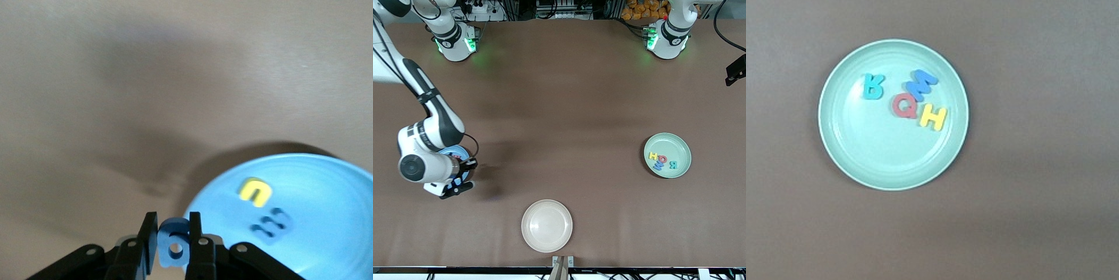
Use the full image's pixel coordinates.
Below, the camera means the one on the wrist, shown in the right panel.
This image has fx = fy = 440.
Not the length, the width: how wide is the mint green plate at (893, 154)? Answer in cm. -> 20
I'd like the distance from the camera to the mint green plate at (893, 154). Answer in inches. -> 24
